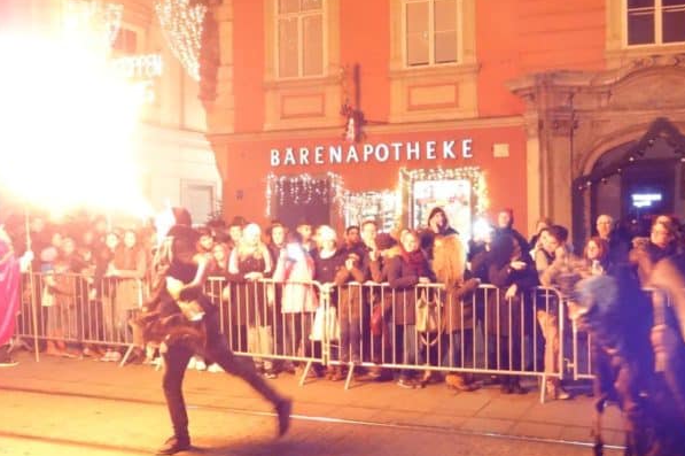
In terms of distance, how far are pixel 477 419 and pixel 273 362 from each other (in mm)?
3181

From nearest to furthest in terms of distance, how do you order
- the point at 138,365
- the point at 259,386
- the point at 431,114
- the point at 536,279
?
the point at 259,386 < the point at 536,279 < the point at 138,365 < the point at 431,114

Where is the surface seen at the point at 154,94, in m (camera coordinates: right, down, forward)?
(-5.09, -3.60, 22.99)

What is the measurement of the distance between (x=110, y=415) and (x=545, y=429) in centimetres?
409

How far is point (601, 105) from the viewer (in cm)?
1463

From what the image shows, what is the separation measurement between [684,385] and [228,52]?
15710 mm

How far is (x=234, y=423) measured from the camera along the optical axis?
26.1ft

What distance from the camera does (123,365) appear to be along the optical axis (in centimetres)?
1100

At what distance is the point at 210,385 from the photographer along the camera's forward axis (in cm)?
976

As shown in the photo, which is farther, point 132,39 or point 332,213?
point 132,39

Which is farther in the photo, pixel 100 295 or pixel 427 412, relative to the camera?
pixel 100 295

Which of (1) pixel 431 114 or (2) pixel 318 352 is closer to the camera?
(2) pixel 318 352

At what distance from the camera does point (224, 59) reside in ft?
59.2

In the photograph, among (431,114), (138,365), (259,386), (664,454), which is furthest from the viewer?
(431,114)

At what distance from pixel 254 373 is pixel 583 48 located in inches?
412

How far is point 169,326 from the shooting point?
270 inches

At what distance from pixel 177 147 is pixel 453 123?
35.1 ft

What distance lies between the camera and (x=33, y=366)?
36.1ft

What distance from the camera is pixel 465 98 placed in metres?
16.0

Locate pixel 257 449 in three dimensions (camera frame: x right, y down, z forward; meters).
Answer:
(-0.70, 1.82, 7.01)

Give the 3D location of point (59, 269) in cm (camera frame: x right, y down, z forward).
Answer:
(-405, 59, 1211)

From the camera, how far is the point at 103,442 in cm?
716

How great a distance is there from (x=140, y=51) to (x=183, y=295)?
17520 millimetres
